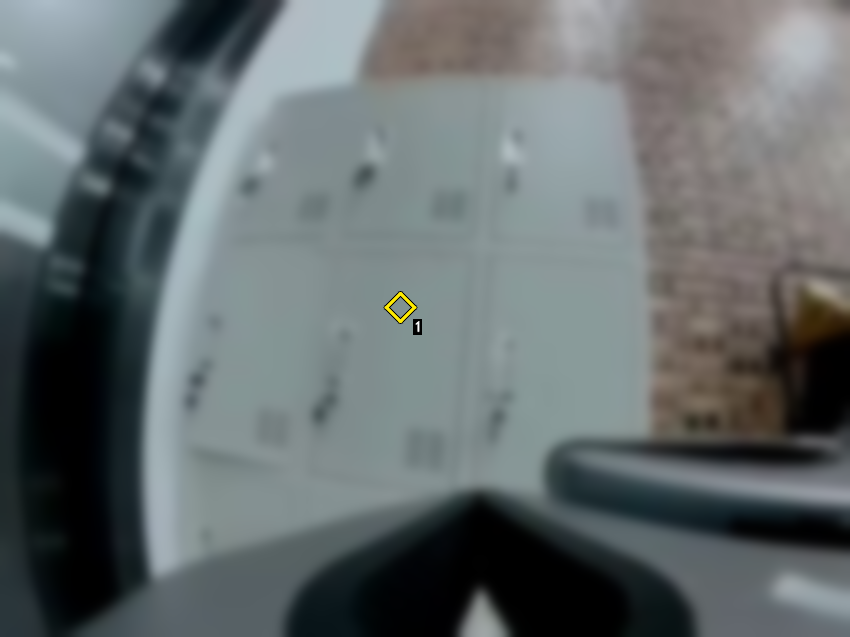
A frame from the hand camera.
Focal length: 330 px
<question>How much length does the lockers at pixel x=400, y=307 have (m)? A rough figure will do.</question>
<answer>0.41</answer>
